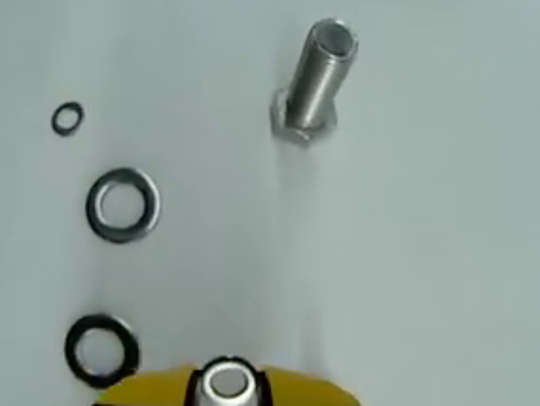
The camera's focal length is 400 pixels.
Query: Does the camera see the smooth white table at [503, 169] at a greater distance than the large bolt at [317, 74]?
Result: Yes
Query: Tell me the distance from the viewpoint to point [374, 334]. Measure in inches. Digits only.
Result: 6.9
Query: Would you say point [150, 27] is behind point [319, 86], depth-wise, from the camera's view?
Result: Yes
